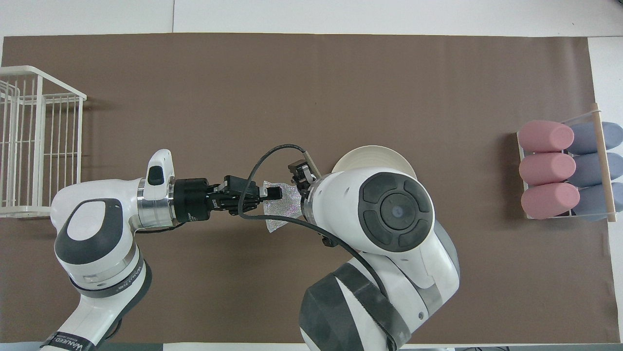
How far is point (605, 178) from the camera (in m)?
0.686
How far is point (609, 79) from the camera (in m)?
0.884
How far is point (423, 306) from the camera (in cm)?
32.5
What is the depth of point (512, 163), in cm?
85.3
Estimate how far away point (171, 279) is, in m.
0.819
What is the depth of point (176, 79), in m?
0.883
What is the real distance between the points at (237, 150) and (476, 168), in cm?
61.7
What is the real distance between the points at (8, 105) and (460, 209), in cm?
111.0
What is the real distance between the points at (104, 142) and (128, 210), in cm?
46.1
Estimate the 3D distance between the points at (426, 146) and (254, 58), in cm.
51.1
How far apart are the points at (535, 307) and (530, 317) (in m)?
0.027
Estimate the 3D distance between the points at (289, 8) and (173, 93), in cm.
39.2
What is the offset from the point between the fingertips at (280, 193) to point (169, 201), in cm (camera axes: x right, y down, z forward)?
-17.4, 0.9, -6.6
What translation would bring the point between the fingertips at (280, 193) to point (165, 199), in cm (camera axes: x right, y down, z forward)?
-17.6, 0.5, -7.4
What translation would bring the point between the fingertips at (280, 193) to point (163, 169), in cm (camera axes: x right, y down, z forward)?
-17.6, -4.1, -8.2
